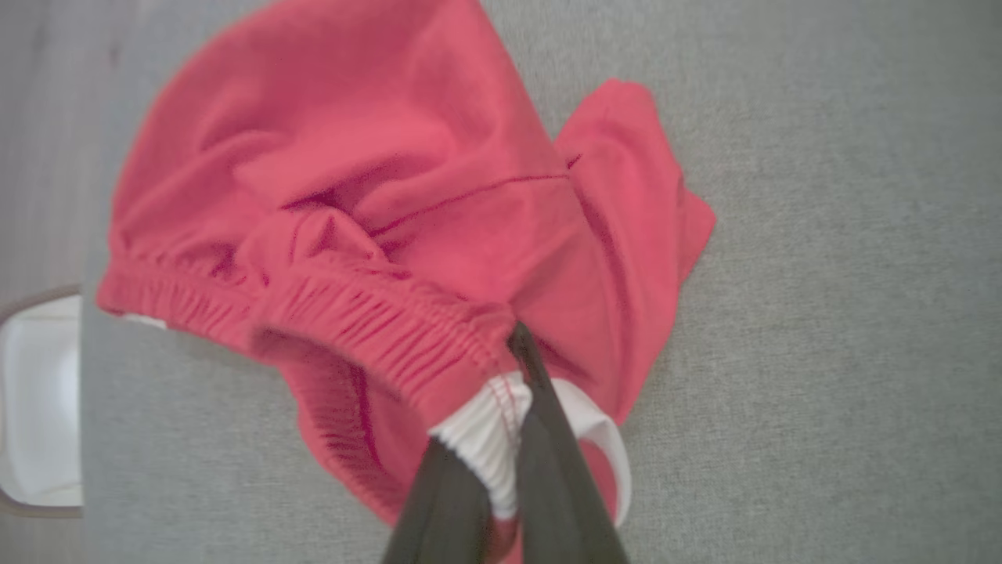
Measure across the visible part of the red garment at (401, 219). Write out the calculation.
Real span ≈ 19.4 cm
Endpoints: (189, 60), (636, 396)
Apparent span = sqrt((636 - 189)^2 + (396 - 60)^2) = 559 px
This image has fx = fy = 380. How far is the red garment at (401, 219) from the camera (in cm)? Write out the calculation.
Distance from the camera = focal length * real span / apparent span = 380 * 19.4 / 559 = 13.2 cm
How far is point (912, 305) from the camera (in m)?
0.15
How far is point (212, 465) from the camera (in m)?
0.17
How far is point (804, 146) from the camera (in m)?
0.16
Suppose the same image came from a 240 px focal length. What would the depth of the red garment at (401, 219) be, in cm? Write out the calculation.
Distance from the camera = focal length * real span / apparent span = 240 * 19.4 / 559 = 8.3 cm
